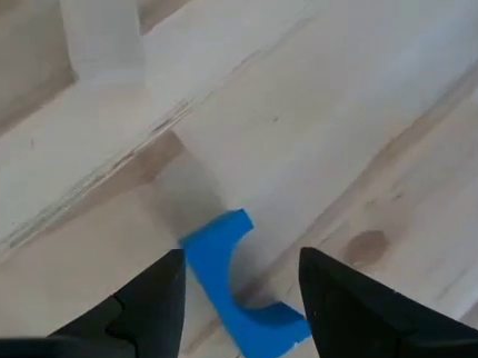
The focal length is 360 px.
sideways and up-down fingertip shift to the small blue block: 0.5 inches right, 2.0 inches down.
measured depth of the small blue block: 6.1 inches.
